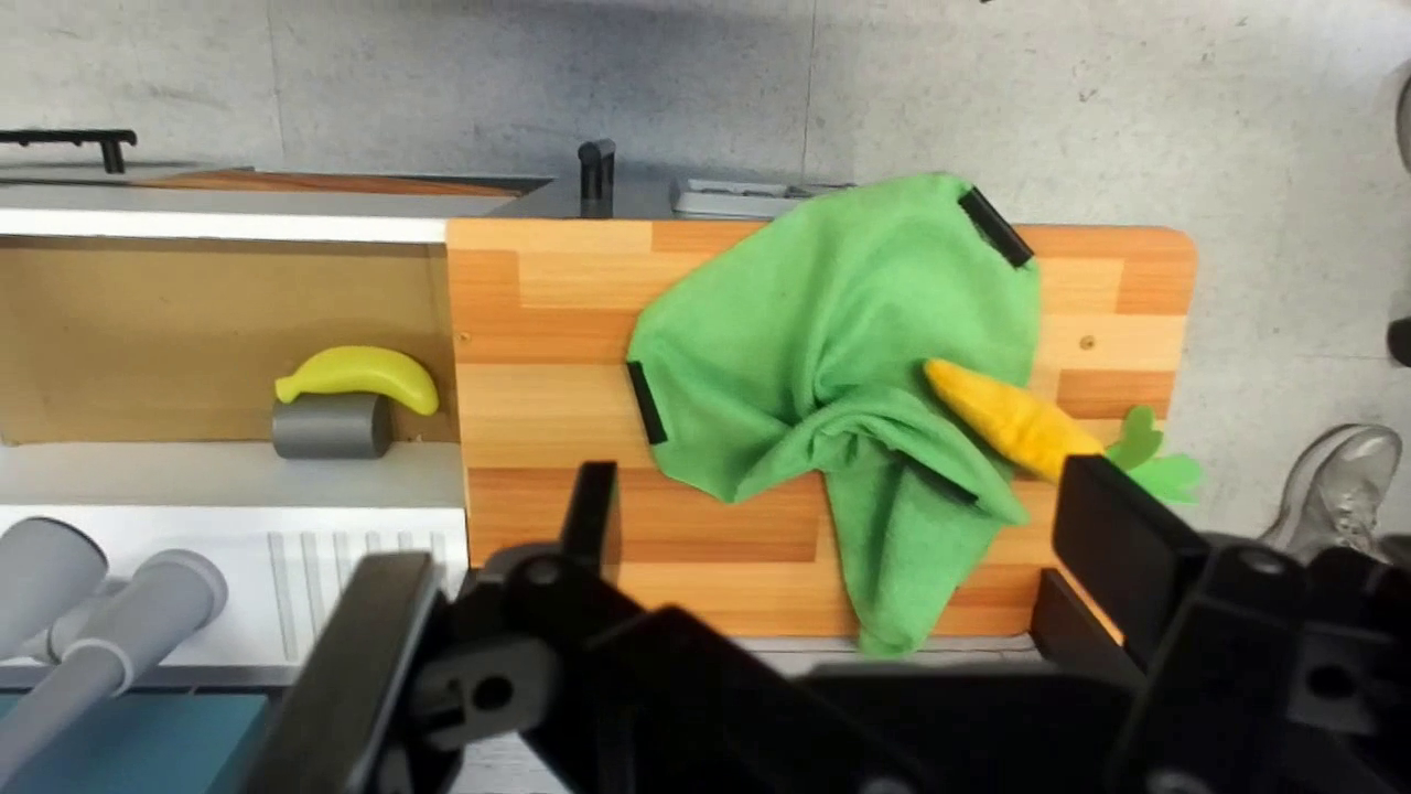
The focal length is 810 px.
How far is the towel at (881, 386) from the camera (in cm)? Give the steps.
Real span ≈ 19.2 cm
Opposite edges: (728, 249), (1028, 518)
Span in the image = √((1028 − 728)² + (518 − 249)²) = 403 px
Distance from the camera = focal length × real span / span in the image = 810 × 19.2 / 403 = 38.6 cm
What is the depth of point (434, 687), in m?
0.109
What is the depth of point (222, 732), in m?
0.427
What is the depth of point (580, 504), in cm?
13.8
